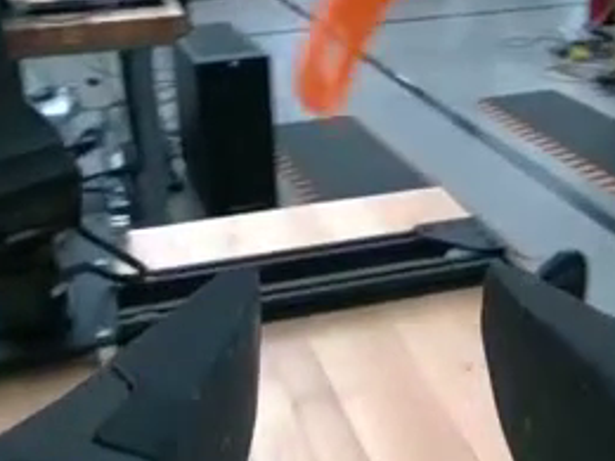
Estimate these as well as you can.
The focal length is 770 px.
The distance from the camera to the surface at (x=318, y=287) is 60.9 centimetres.
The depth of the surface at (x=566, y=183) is 283.1 centimetres.
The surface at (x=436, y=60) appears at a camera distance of 440.7 centimetres.
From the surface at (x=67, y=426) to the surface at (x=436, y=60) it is 452.8 centimetres.
